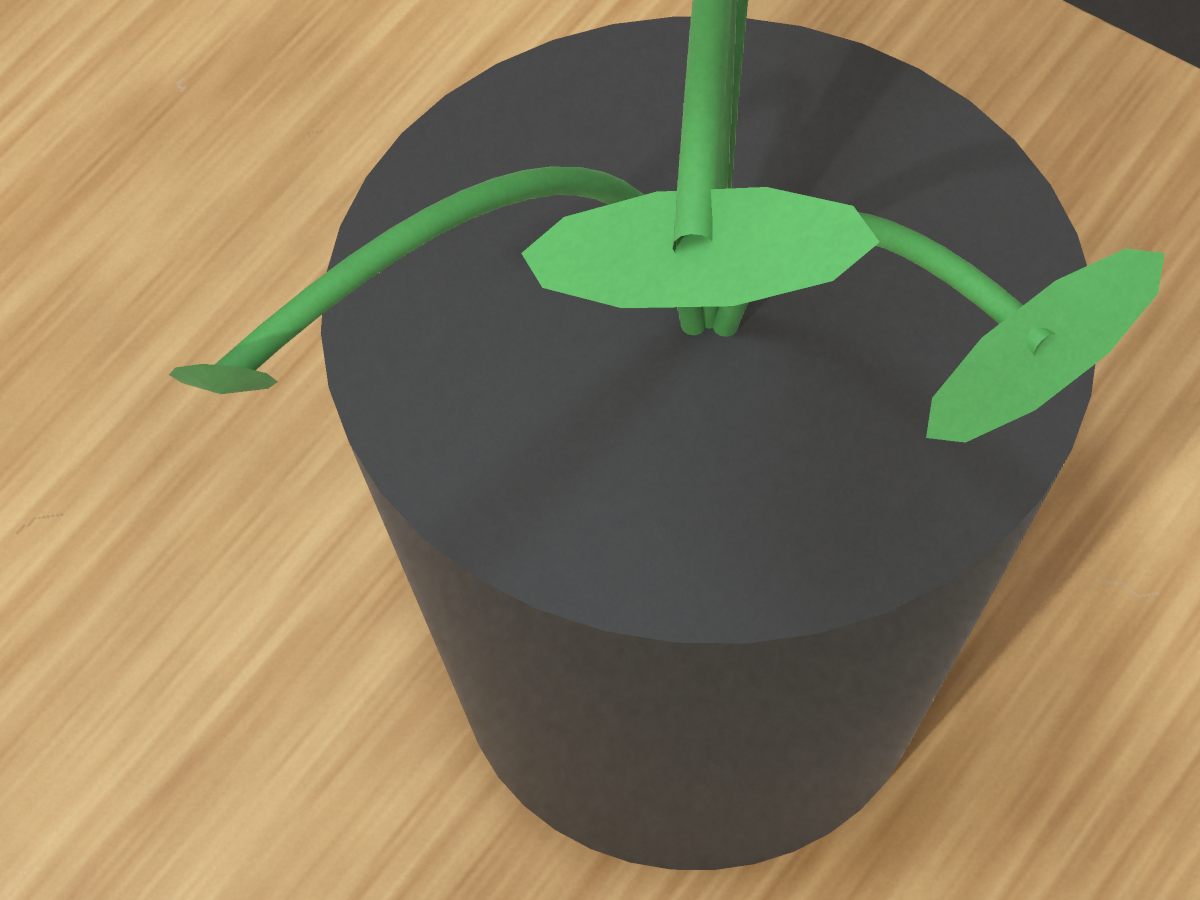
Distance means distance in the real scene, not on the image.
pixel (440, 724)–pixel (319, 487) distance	2 inches
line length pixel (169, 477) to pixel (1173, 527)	8 inches
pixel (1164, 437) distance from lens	25 inches
